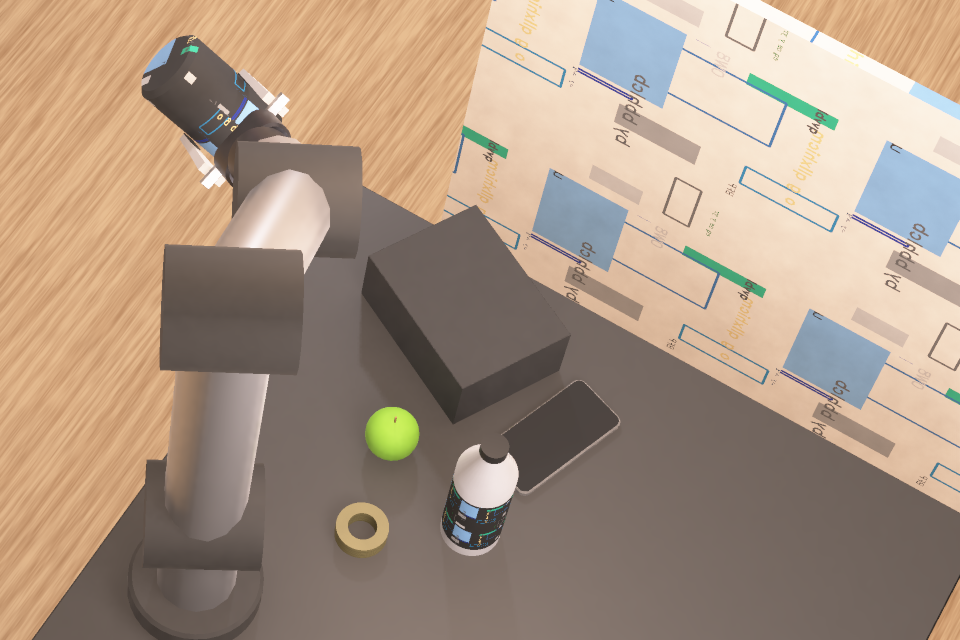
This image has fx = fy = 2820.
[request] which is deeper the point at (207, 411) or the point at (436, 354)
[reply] The point at (436, 354)
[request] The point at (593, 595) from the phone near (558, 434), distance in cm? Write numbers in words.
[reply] Twenty centimetres
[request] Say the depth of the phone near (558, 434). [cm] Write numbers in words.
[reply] Three hundred fifteen centimetres
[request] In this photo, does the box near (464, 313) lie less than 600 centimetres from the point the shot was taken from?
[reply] Yes
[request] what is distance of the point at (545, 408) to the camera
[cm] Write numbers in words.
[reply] Three hundred seventeen centimetres
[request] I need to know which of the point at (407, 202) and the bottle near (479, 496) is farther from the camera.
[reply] The point at (407, 202)
